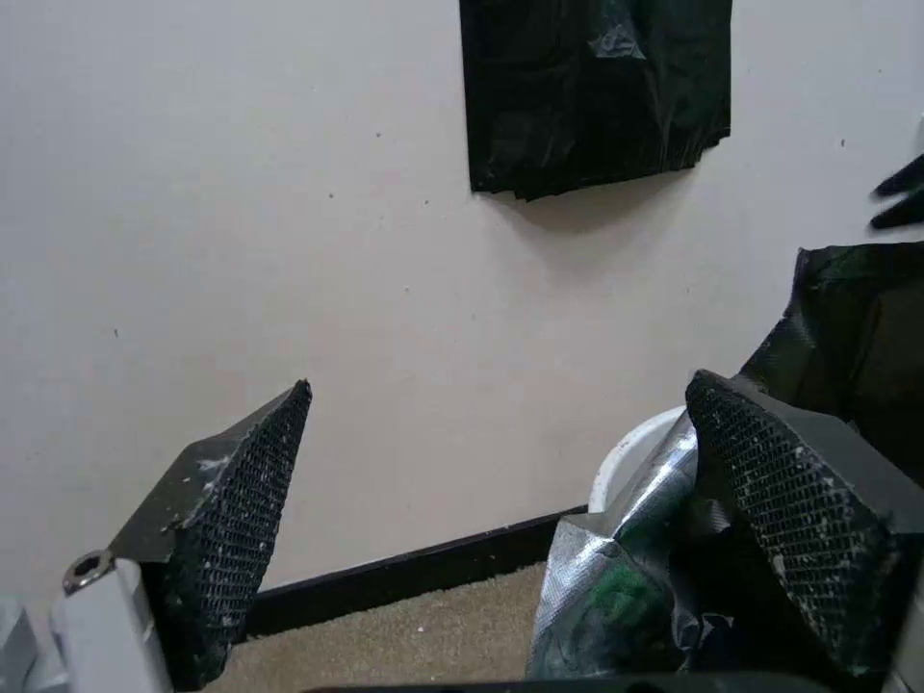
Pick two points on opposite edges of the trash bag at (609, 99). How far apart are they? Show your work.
Real size ≈ 31.2 cm
Opposite edges: (466, 99), (730, 99)
Size in the image = 730 − 466 = 264 px
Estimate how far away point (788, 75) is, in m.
0.551
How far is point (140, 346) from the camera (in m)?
0.538
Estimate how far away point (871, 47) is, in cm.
55.3
